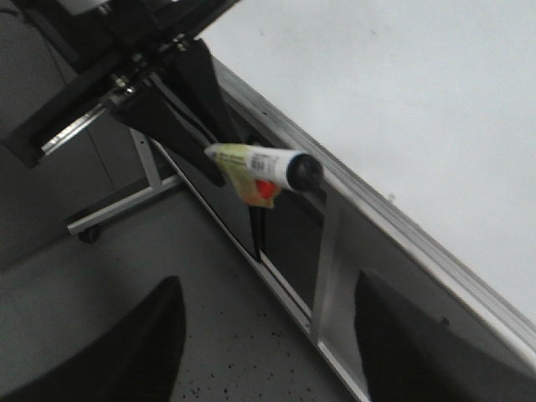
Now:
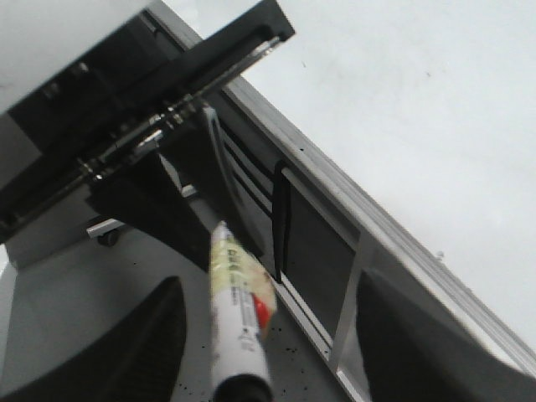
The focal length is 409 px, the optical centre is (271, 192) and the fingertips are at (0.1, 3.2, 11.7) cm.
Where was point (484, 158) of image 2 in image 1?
[424, 105]
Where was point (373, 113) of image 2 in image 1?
[327, 73]
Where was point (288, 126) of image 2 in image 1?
[251, 92]
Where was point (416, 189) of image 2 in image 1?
[368, 139]
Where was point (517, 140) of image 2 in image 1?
[451, 86]
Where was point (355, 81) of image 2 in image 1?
[309, 44]
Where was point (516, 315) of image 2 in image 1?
[458, 242]
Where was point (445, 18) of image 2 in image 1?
out of view
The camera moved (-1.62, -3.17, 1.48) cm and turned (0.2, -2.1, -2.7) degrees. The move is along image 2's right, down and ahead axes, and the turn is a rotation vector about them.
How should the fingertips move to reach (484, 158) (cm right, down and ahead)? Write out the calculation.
Match in image 1: (424, 105)
Lens distortion: small
With the camera's turn undone = (424, 105) rotated by (-0.2, 2.1, 2.7) degrees = (445, 113)
Parallax in y = 113 − 158 = -45 px
Pixels from centre = 113 − 192 = -79 px
Depth = (focal length × move down − pixels from centre × move ahead) ÷ parallax = (409 × (-3.17) − (-79) × 1.48) ÷ (-45) = (-1296.53 − (-116.92)) ÷ (-45) = -1179.61 ÷ (-45) = 26.2 cm
Right of the camera ≈ 13.5 cm
Down from the camera ≈ -2.1 cm
Offset = (right, down, depth) − fingertips = (13.5, -2.1, 26.2) − (0.1, 3.2, 11.7) = (13.4, -5.3, 14.5) cm
Would closing now pinch that exact spot? no
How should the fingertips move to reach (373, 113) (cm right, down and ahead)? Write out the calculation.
Match in image 1: (327, 73)
Lens distortion: small
With the camera's turn undone = (327, 73) rotated by (-0.2, 2.1, 2.7) degrees = (348, 77)
Parallax in y = 77 − 113 = -36 px
Pixels from centre = 77 − 192 = -115 px
Depth = (focal length × move down − pixels from centre × move ahead) ÷ parallax = (409 × (-3.17) − (-115) × 1.48) ÷ (-36) = (-1296.53 − (-170.2)) ÷ (-36) = -1126.33 ÷ (-36) = 31.3 cm
Right of the camera = (x − centre x) × depth ÷ focal length = (373 − 271) × 31.3 ÷ 409 = 7.8 cm
Down from the camera = (y − centre y) × depth ÷ focal length = (113 − 192) × 31.3 ÷ 409 = -6.0 cm
Offset = (right, down, depth) − fingertips = (7.8, -6.0, 31.3) − (0.1, 3.2, 11.7) = (7.7, -9.2, 19.6) cm
Would closing now pinch that exact spot? no
